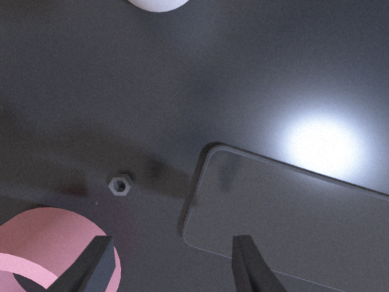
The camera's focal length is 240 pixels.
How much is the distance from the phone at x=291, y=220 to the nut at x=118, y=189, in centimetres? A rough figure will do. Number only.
12
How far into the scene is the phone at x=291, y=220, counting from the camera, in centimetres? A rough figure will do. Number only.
16
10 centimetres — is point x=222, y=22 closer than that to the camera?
Nope.
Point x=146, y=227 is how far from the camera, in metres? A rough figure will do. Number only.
0.17
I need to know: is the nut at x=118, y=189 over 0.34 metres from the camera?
Nope.
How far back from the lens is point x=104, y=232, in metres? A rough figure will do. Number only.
0.17
